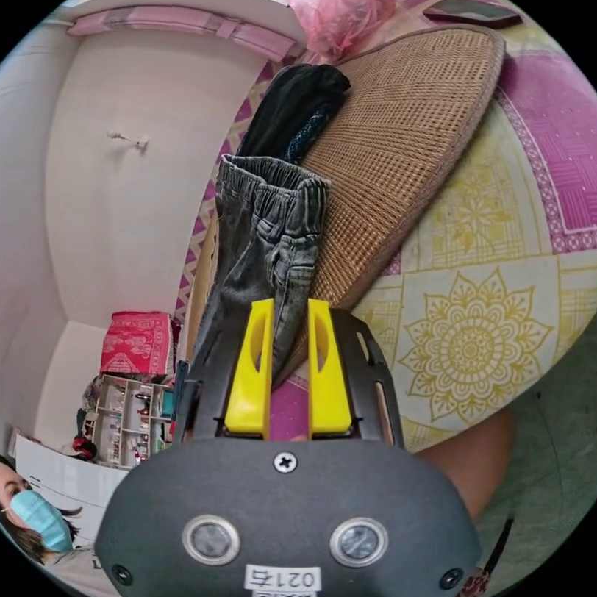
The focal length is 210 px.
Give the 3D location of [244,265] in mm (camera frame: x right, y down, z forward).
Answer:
(-155, -95, 590)

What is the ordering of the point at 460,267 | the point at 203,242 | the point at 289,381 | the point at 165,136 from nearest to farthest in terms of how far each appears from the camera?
the point at 460,267, the point at 289,381, the point at 165,136, the point at 203,242

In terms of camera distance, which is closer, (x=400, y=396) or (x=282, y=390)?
(x=400, y=396)

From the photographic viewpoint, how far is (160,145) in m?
1.870

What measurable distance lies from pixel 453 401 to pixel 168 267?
12.513ft

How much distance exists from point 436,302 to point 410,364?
0.070 meters

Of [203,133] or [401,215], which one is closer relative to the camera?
[401,215]

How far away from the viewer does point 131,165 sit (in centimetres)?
187.8

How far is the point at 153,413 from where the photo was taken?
3.044 metres

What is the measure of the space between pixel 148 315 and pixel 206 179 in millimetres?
2890

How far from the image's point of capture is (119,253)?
103.50 inches

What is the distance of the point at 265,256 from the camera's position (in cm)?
46.2

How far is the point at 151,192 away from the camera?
7.317 ft

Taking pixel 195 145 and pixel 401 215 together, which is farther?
pixel 195 145

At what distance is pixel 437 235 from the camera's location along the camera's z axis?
7.74 inches

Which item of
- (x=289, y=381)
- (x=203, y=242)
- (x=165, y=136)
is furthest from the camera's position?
(x=203, y=242)

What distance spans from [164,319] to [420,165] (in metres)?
4.505

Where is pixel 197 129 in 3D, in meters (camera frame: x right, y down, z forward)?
(-1.189, -2.046, 1.887)

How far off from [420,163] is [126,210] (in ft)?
11.434

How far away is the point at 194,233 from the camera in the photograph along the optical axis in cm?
284.1

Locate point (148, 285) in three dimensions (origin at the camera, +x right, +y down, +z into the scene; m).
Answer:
(-2.699, -0.258, 3.230)

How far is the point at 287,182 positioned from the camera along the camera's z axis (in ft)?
1.582

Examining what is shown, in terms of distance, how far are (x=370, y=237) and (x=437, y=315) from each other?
5.46 inches
